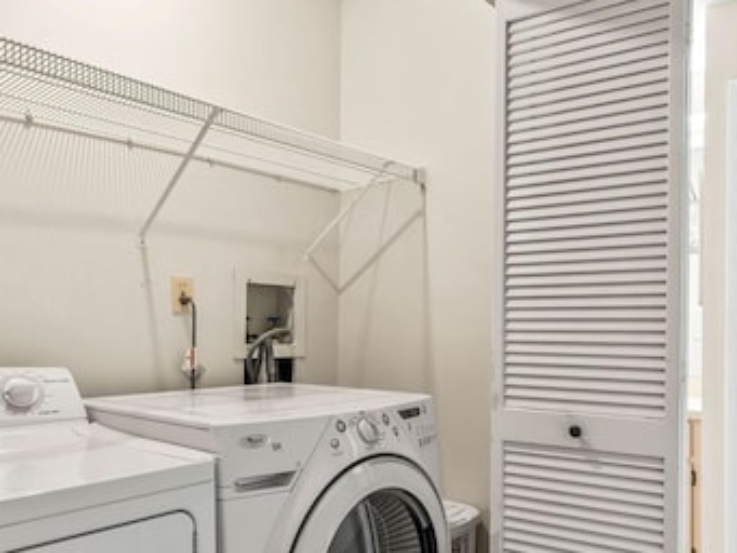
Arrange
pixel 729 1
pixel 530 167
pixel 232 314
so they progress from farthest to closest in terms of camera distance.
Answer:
1. pixel 729 1
2. pixel 232 314
3. pixel 530 167

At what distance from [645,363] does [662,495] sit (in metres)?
0.33

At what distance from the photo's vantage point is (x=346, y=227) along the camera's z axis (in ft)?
8.77

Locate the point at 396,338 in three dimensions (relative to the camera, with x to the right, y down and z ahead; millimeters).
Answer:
(111, 242, 2438)

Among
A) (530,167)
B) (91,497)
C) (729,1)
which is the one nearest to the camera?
(91,497)

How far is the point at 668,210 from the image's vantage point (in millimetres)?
1599

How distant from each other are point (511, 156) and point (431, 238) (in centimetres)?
55

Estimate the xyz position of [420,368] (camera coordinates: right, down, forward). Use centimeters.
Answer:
(20, 35, 236)

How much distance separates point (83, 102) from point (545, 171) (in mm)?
1322

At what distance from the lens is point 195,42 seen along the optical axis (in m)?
2.24

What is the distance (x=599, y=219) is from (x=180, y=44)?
1467 millimetres

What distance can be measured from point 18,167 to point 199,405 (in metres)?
0.81

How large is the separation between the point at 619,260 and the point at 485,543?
109 centimetres

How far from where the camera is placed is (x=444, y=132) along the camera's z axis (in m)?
2.38

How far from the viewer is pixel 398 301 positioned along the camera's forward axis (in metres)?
2.45

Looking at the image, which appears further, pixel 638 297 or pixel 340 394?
pixel 340 394

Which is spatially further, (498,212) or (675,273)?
(498,212)

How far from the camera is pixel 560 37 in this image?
6.00 ft

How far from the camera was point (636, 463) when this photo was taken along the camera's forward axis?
1.61 m

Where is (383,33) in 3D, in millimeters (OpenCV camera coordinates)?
(64, -958, 2615)

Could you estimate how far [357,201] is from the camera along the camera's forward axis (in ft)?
8.58

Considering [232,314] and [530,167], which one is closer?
[530,167]

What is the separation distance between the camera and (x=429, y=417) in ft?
5.84
